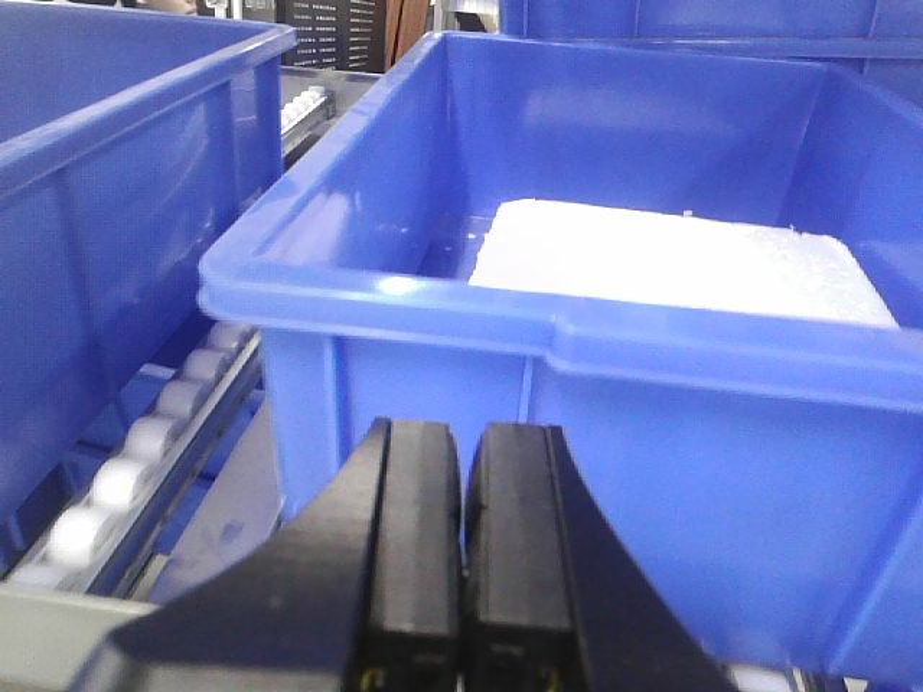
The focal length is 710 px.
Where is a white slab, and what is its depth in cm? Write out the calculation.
Location: (678, 260)
Opposite edges: (483, 239), (869, 278)
Size in pixels = sqrt((869 - 483)**2 + (278 - 239)**2) = 388 px
Actual size ~ 23.5 cm
Depth = focal length * actual size / size in pixels = 710 * 23.5 / 388 = 43.0 cm
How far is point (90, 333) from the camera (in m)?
0.395
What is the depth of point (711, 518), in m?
0.253
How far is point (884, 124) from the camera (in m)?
0.487
